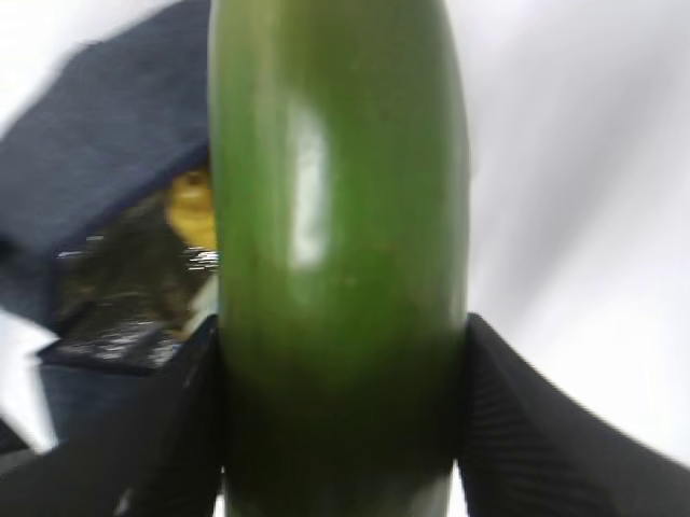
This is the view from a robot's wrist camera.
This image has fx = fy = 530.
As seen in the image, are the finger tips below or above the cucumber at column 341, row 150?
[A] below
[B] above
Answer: A
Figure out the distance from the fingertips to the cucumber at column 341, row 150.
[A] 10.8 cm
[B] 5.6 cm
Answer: B
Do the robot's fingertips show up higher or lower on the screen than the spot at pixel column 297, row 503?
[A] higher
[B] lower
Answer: A
